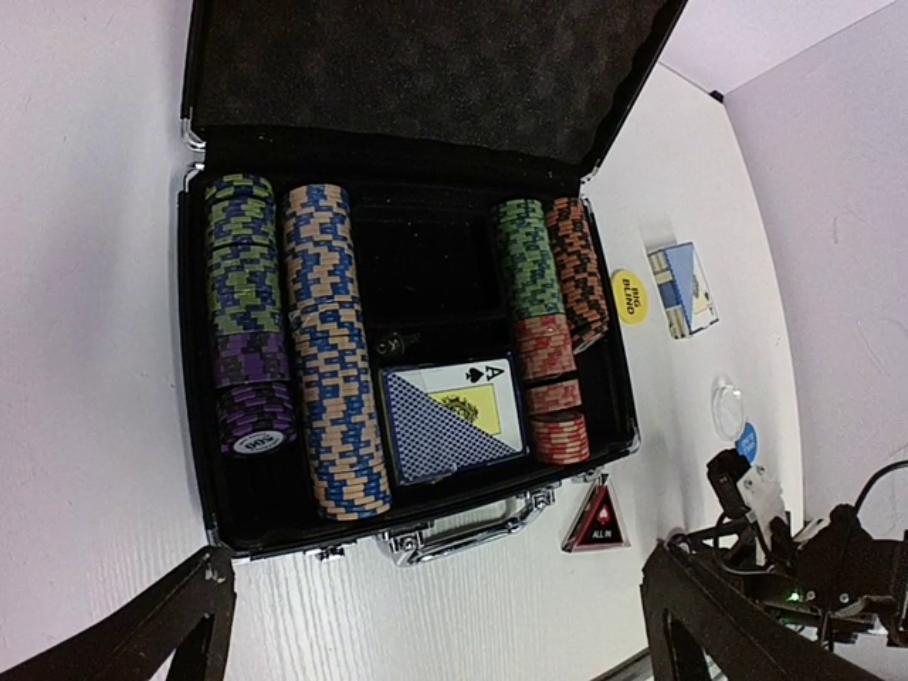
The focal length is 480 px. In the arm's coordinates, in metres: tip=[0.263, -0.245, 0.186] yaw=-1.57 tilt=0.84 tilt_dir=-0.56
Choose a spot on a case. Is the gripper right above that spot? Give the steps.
Case: at (446, 109)
Spot straight below the gripper: (278, 501)
Gap right in the image: about 0.073 m
Gap up in the image: about 0.235 m
Image right, in the arm's axes = (cos(yaw), sin(yaw)) = (cos(-1.57), sin(-1.57)) = (0.001, -1.000)
Image up, in the arm's axes = (-sin(yaw), cos(yaw)) = (1.000, 0.001)
Move = gap right * image right + gap up * image up = 0.073 * (0.001, -1.000) + 0.235 * (1.000, 0.001) = (0.235, -0.073) m
Target = tip + move = (0.263, -0.245) + (0.235, -0.073) = (0.498, -0.318) m
Distance to move = sqrt(0.235^2 + (-0.073)^2) = 0.246 m
Lined up (within 0.02 m)? 0.246 >= 0.02, so no
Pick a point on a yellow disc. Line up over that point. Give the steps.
Yellow disc: at (632, 304)
Spot straight below the gripper: (278, 501)
Gap right in the image: about 0.296 m
Gap up in the image: about 0.154 m
Image right, in the arm's axes = (cos(yaw), sin(yaw)) = (cos(-1.57), sin(-1.57)) = (0.001, -1.000)
Image up, in the arm's axes = (-sin(yaw), cos(yaw)) = (1.000, 0.001)
Move = gap right * image right + gap up * image up = 0.296 * (0.001, -1.000) + 0.154 * (1.000, 0.001) = (0.154, -0.296) m
Target = tip + move = (0.263, -0.245) + (0.154, -0.296) = (0.417, -0.541) m
Distance to move = sqrt(0.154^2 + (-0.296)^2) = 0.334 m
Lined up to begin with (within 0.02 m)? 0.334 >= 0.02, so no
